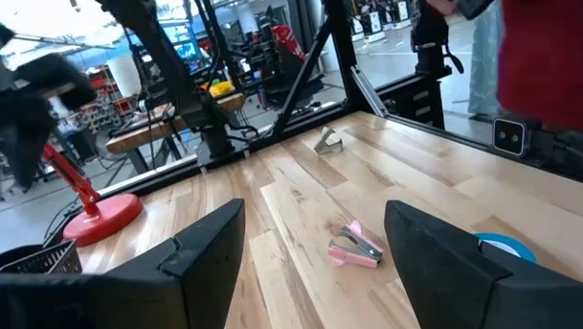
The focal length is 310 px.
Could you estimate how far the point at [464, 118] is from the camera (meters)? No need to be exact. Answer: 2.21 m
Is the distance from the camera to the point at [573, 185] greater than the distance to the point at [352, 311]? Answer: yep
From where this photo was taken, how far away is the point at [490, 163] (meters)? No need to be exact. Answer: 0.42 m
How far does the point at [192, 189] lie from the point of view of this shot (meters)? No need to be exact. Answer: 0.67 m
